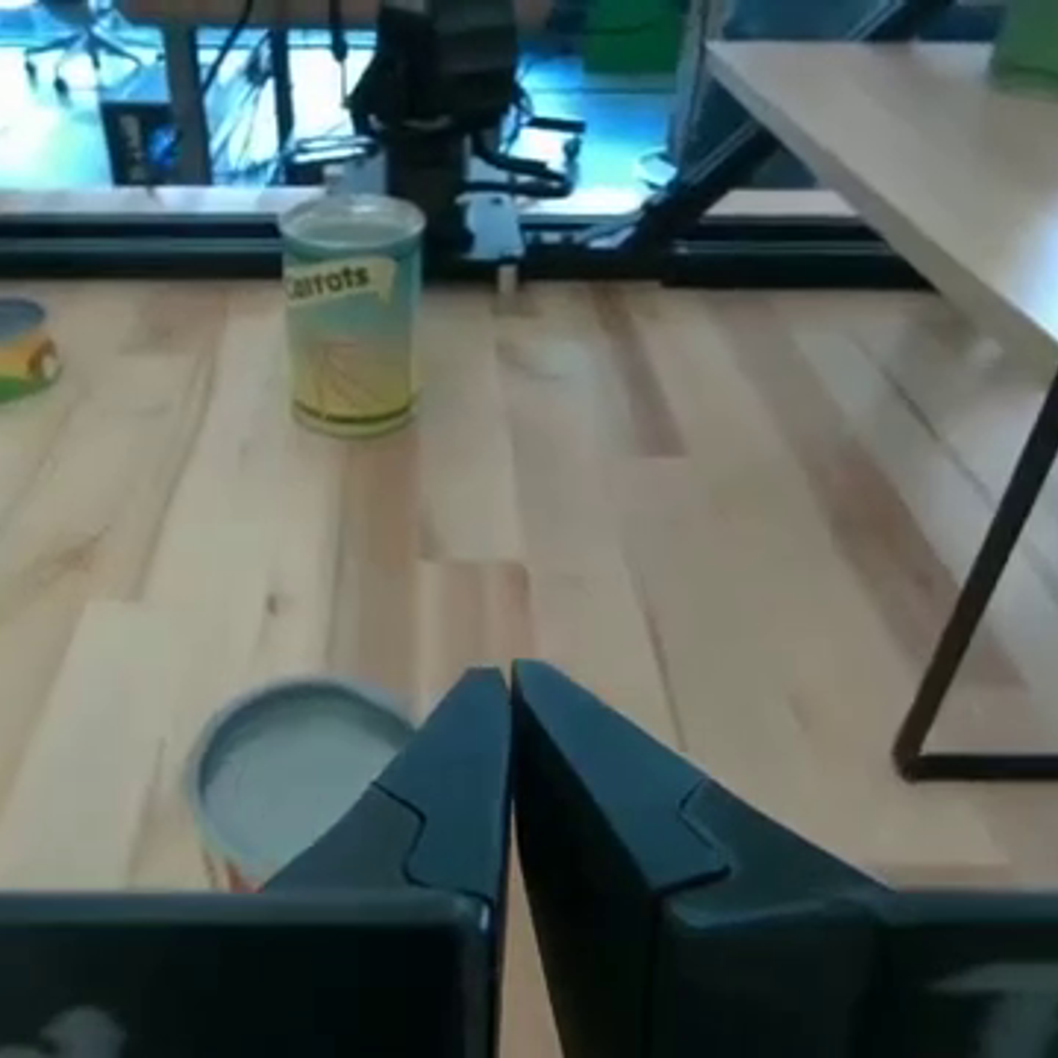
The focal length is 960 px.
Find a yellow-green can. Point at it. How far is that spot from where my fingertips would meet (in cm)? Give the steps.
Where the fingertips would meet: pixel (503, 705), depth: about 11.0 cm
Yellow-green can: pixel (351, 233), depth: about 42.9 cm
Forward = object depth - fingertip depth = 42.9 - 11.0 = 31.9 cm
Right of the fingertips: about -3.9 cm
Down from the fingertips: about -15.7 cm
Distance = sqrt(forward^2 + right^2 + down^2) = sqrt(31.9^2 + (-3.9)^2 + (-15.7)^2) = 35.8 cm
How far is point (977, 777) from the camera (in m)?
0.310
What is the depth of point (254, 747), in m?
0.254
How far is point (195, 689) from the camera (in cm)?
34.1
